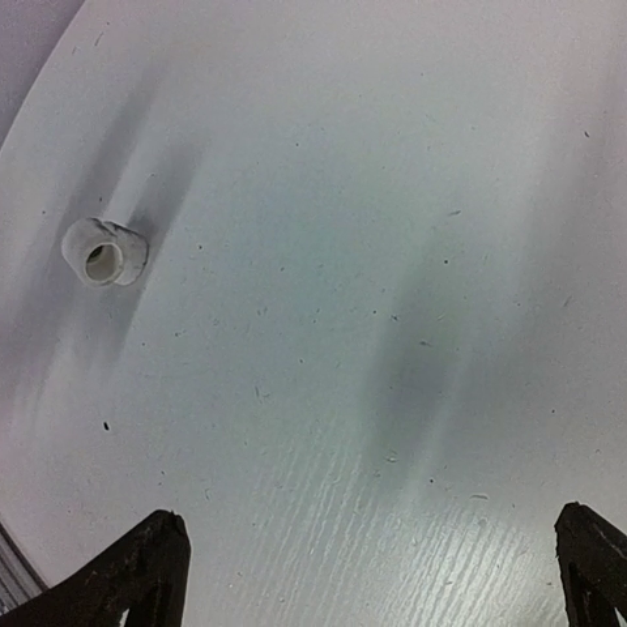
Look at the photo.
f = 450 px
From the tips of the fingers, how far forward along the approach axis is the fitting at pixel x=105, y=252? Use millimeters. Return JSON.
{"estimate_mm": 167}

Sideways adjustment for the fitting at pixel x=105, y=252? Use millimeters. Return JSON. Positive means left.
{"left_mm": 160}

